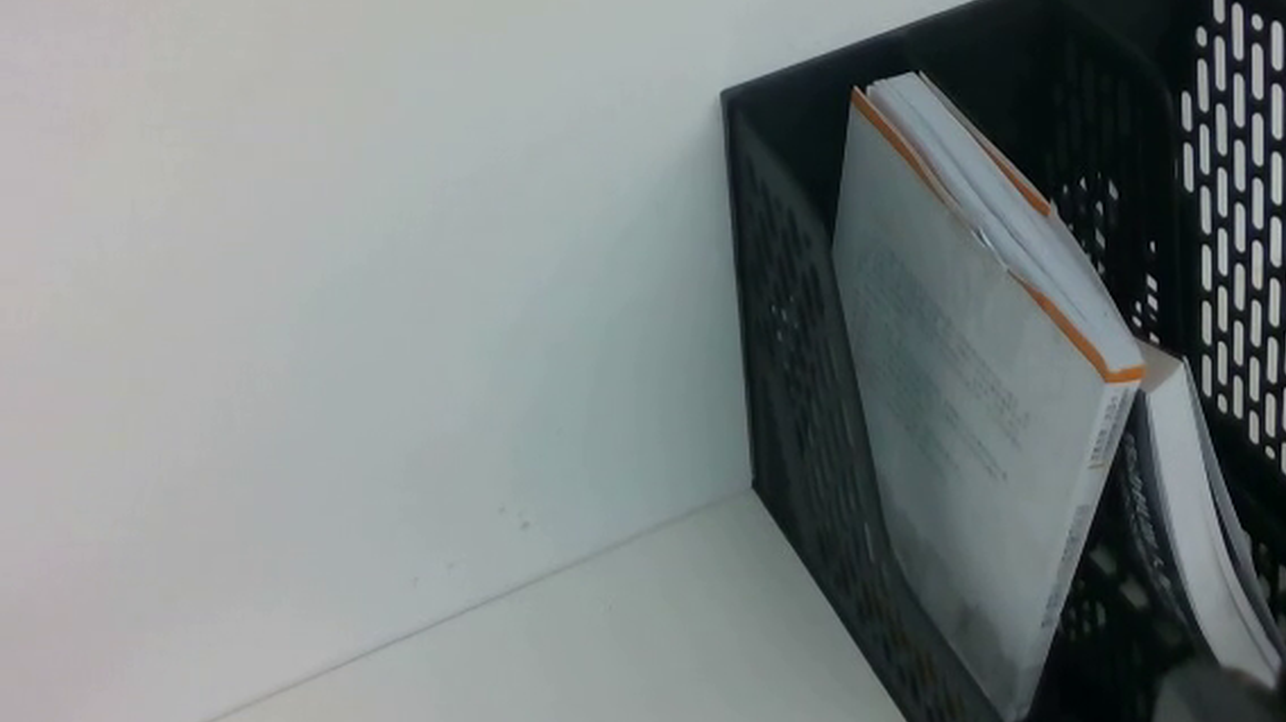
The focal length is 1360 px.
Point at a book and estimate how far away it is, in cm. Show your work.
Location: (992, 349)
Edge pixels: (943, 95), (1053, 634)
Size in the image = sqrt((1053 - 943)^2 + (634 - 95)^2) = 550 px
True size: about 23.3 cm
Distance from the camera = focal length * true size / size in the image = 1360 * 23.3 / 550 = 57.6 cm
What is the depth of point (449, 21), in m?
0.513
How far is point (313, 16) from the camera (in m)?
0.489
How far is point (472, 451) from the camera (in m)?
0.667
